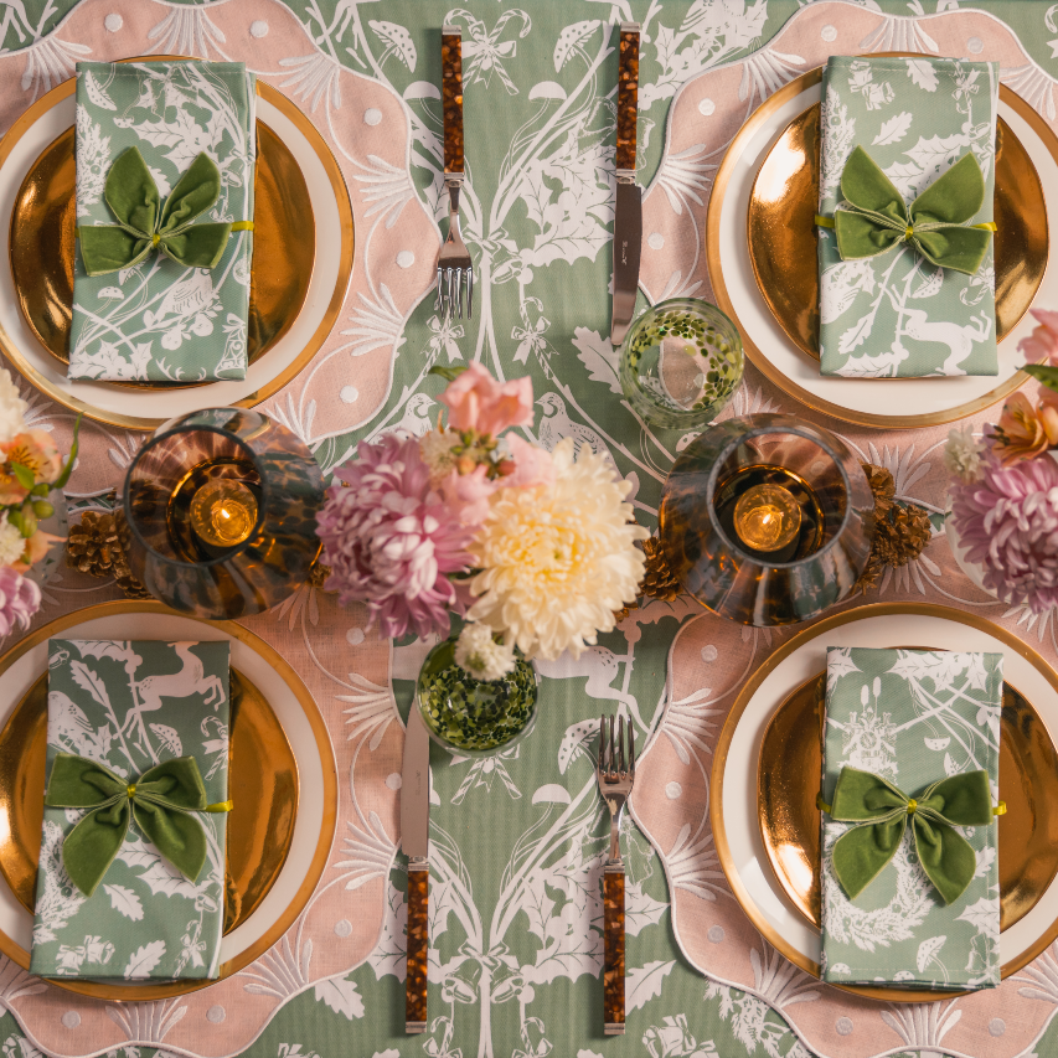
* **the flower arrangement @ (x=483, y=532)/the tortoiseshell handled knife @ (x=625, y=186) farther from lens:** the tortoiseshell handled knife
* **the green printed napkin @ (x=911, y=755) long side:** 23 cm
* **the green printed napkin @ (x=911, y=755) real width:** 12 cm
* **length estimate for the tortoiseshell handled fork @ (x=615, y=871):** 22 cm
